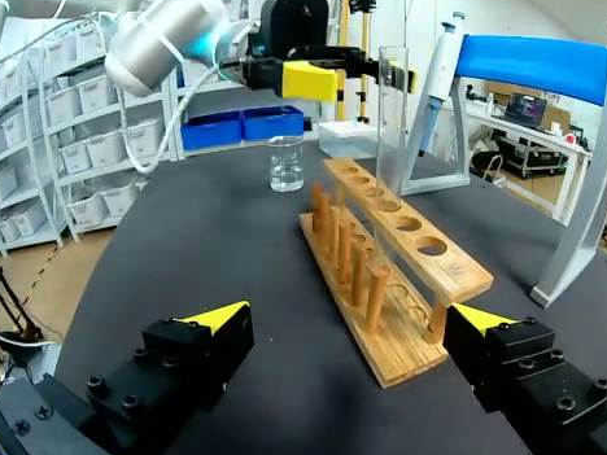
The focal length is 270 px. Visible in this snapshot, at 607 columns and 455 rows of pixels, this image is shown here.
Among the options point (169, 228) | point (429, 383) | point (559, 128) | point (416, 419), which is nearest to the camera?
point (416, 419)

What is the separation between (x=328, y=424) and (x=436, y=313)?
0.341 ft

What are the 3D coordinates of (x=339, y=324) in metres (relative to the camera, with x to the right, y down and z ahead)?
(0.028, 0.082, 0.219)

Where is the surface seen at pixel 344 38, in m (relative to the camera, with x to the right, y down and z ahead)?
(0.217, -1.224, 1.456)

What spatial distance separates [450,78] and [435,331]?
32.0cm

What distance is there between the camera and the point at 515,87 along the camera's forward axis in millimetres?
2163

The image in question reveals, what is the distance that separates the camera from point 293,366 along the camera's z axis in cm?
18.8

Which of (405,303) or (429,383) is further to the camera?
(405,303)

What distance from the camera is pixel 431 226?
0.180 m

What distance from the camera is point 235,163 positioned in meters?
0.614

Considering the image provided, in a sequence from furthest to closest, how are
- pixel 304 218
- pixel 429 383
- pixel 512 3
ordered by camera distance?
1. pixel 512 3
2. pixel 304 218
3. pixel 429 383

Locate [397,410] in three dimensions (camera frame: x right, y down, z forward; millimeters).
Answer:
(56, 124, 145)

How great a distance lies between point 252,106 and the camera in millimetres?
2186

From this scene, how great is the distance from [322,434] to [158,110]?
2.416 m

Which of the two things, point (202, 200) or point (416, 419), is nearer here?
point (416, 419)

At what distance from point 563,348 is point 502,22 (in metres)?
3.984

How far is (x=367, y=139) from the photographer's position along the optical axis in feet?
1.879

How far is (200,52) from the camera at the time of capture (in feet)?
0.946

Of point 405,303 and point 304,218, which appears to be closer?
point 405,303

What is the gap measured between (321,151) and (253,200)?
11.32 inches

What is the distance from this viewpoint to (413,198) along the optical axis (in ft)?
1.337

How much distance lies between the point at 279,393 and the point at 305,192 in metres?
0.336

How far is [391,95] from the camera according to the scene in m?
0.161
